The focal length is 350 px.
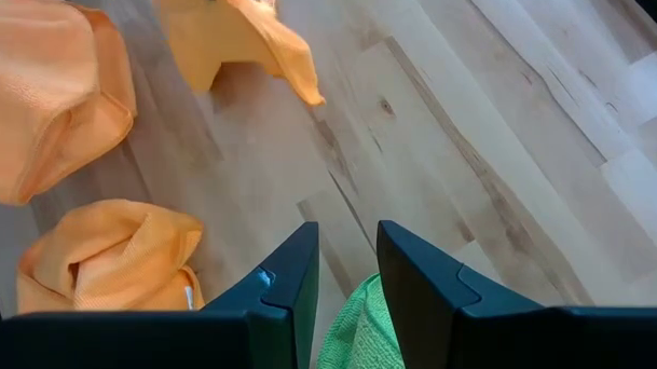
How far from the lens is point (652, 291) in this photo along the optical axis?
1.005 feet

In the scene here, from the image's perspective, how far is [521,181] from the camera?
335 mm

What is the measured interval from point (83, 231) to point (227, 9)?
24.0 centimetres

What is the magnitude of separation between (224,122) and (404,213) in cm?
20.9

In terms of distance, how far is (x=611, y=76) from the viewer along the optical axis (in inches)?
13.68

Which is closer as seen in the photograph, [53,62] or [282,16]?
[53,62]

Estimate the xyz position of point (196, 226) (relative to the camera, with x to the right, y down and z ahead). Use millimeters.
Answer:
(-129, 41, 342)

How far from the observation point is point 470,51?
366 mm

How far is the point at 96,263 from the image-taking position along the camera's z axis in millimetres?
308

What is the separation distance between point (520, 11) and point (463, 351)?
417 millimetres

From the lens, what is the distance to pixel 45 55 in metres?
0.285

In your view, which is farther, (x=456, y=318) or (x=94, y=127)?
(x=94, y=127)

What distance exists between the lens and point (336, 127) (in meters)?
0.362

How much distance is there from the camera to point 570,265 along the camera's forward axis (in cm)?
31.6

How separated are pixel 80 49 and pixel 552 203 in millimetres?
449

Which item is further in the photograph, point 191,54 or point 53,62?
point 191,54

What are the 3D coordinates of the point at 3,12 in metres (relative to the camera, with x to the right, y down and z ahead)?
(-0.272, -0.144, 0.286)

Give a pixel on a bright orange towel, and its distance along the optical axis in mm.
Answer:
(230, 40), 304 mm
